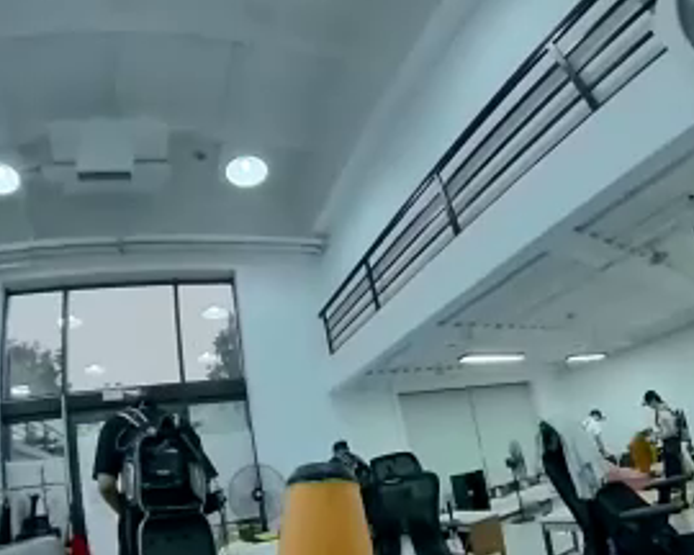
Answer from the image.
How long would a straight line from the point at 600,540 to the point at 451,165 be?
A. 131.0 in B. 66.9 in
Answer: A.
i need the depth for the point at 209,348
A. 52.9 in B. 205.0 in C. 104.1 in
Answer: B.
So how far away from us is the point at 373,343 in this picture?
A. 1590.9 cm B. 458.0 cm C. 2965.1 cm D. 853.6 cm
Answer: B.
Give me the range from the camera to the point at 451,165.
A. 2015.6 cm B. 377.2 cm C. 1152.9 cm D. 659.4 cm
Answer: B.
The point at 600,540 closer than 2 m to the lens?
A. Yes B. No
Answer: A.
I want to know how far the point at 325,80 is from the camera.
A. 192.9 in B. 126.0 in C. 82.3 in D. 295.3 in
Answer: A.
